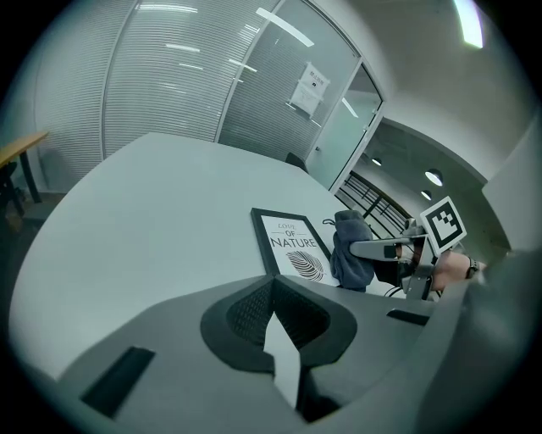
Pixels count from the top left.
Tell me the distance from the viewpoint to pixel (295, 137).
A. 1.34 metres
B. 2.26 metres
A

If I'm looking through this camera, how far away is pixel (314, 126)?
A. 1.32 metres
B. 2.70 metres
A

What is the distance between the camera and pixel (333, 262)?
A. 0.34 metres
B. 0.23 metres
B

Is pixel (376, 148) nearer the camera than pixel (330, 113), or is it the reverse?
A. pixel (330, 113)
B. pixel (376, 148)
A

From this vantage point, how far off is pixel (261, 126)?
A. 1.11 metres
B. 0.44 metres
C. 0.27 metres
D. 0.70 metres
A

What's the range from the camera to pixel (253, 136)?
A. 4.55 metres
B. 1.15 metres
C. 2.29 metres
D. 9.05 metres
B

